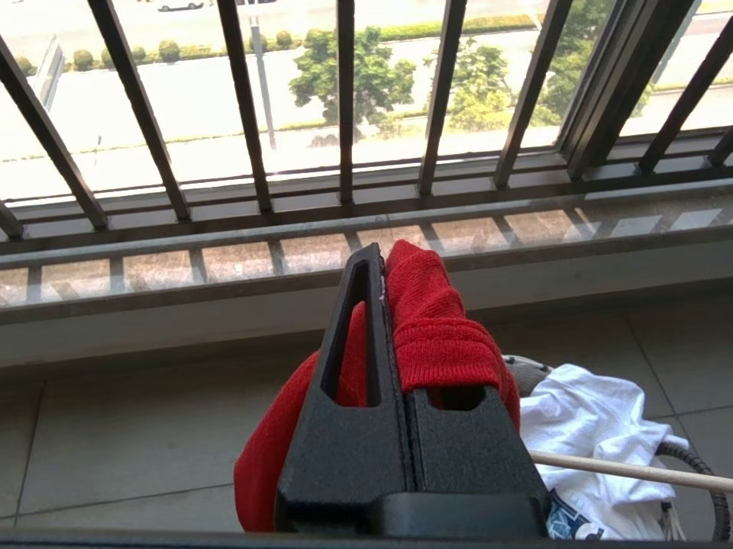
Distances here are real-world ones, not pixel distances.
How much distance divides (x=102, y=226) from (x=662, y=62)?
35.11 inches

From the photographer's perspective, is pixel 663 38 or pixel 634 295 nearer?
pixel 663 38

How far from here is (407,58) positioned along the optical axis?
662 millimetres

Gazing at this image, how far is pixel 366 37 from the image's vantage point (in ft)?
2.054

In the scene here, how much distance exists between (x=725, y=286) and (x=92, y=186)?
1268mm

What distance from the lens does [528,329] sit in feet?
3.545

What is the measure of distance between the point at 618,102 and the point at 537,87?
0.509ft

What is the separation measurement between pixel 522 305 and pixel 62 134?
0.862m

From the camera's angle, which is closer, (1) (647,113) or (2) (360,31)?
(2) (360,31)

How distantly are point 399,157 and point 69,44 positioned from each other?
0.485m

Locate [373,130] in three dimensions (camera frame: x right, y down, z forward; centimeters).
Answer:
(0.9, -22.0, 75.8)

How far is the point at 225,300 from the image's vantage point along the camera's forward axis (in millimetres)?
831

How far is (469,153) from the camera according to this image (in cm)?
85.5

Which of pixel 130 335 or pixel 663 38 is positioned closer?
pixel 663 38

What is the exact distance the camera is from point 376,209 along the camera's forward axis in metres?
0.826

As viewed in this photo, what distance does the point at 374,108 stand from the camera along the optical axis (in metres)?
0.724

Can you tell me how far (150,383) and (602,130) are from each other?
93.3 centimetres

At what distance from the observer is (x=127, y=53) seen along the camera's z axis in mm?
545

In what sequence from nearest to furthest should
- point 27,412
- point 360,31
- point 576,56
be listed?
point 360,31 → point 576,56 → point 27,412

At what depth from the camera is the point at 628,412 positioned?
0.586 metres

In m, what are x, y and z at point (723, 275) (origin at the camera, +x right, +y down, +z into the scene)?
(0.746, 0.003, 1.069)

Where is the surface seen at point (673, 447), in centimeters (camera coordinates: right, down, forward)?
(33.6, 19.1, 55.4)

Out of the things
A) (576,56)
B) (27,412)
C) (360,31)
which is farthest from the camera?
(27,412)
